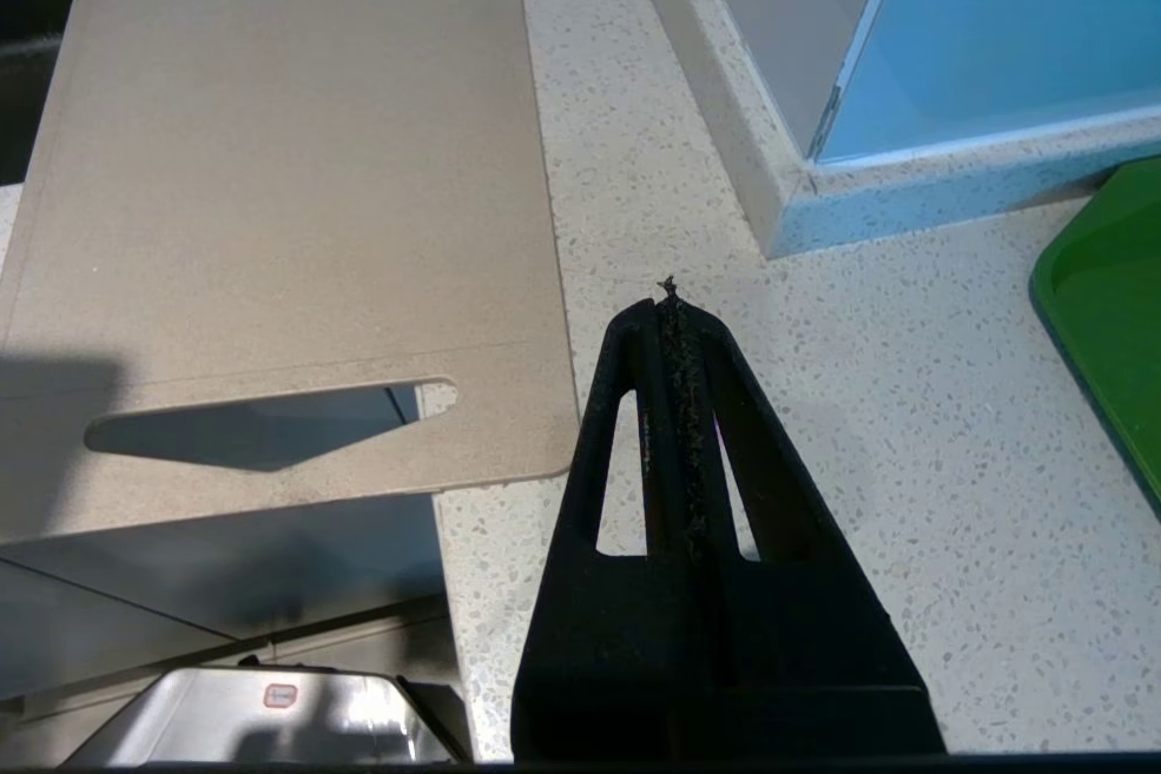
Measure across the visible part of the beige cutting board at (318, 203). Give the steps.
True size ≈ 26.0 cm
Endpoints: (11, 241), (544, 176)
Size in pixels = √((544 - 11)² + (241 - 176)²) = 537 px
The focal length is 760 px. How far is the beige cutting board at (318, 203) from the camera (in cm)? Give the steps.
Distance from the camera = focal length · true size / size in pixels = 760 · 26.0 / 537 = 36.8 cm
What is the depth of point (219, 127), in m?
0.40
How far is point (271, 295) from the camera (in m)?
0.35
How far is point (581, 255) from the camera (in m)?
0.36
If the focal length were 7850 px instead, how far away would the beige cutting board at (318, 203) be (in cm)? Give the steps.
Distance from the camera = focal length · true size / size in pixels = 7850 · 26.0 / 537 = 380.1 cm
